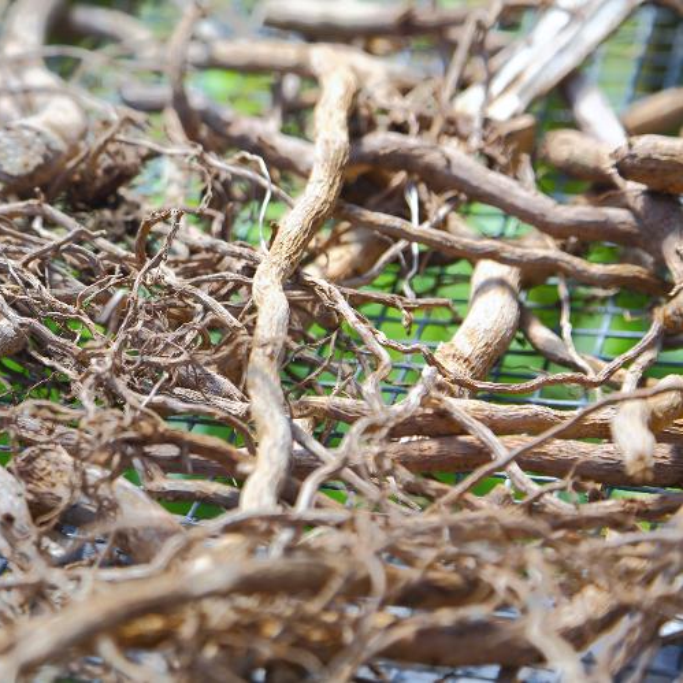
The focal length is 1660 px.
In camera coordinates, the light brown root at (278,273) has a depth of 0.622 m.
